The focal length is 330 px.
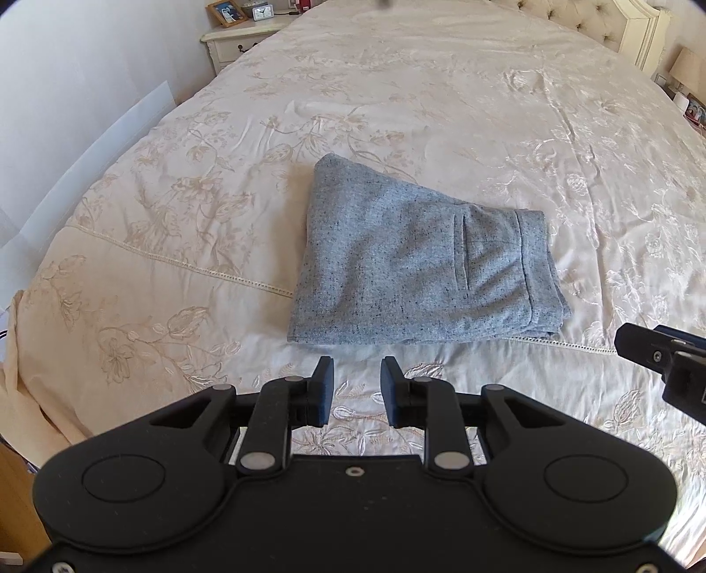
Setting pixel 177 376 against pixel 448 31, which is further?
pixel 448 31

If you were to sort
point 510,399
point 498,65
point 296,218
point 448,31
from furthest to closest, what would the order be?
1. point 448,31
2. point 498,65
3. point 296,218
4. point 510,399

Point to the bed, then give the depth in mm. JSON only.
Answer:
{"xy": [507, 115], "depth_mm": 567}

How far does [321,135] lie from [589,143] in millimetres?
578

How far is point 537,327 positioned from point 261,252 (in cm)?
33.0

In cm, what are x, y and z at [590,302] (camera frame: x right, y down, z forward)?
(31.2, 1.8, 35.4)

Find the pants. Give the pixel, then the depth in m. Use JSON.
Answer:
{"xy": [414, 264], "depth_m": 0.341}

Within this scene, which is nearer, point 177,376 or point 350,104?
point 177,376

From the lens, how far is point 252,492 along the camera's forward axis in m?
0.050

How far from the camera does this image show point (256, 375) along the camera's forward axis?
0.318m

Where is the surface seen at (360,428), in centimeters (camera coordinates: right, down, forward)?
(0.4, 13.0, 28.5)

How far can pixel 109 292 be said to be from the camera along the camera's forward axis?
36.4 centimetres

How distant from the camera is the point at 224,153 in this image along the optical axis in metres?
0.492

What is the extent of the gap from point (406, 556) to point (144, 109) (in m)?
1.738

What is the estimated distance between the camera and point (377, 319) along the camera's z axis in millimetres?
297

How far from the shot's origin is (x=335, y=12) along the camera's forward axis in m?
1.045

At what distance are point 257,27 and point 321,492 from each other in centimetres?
189.0

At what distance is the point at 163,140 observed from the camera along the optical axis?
529mm

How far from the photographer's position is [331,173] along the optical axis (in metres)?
0.404
